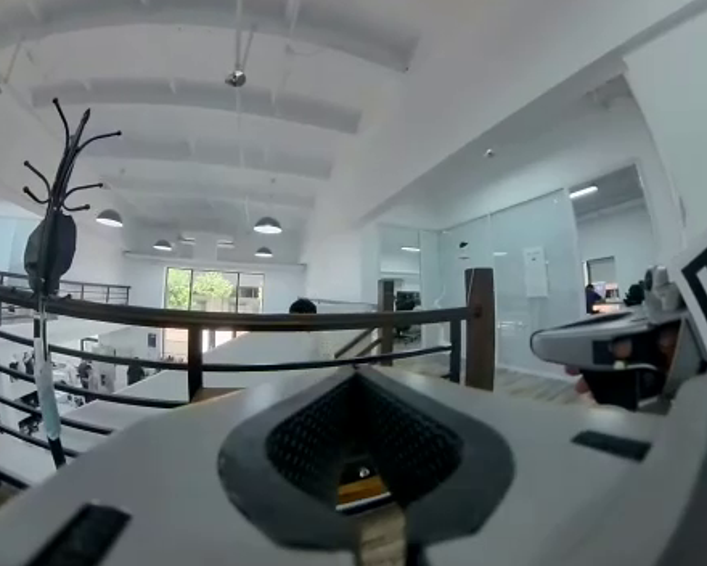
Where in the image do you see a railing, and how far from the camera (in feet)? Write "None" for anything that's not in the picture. (163, 315), 2.9 ft
